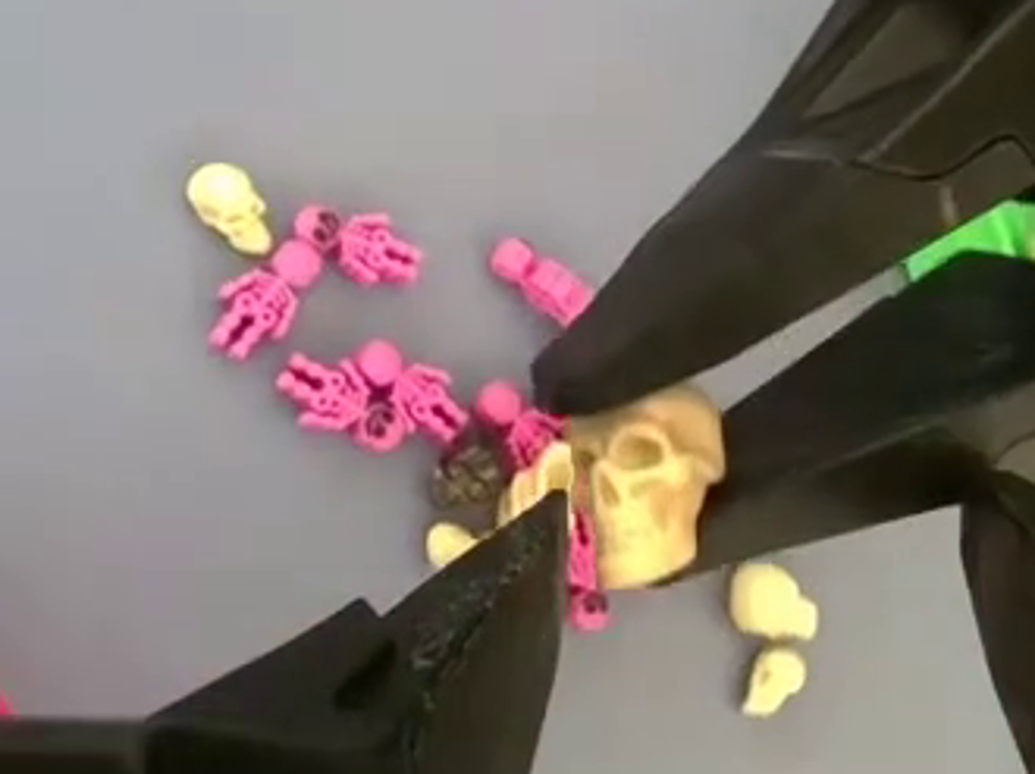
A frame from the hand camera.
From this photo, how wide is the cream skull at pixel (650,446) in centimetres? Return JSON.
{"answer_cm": 1.5}
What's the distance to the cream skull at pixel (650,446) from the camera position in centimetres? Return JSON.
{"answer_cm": 10.4}
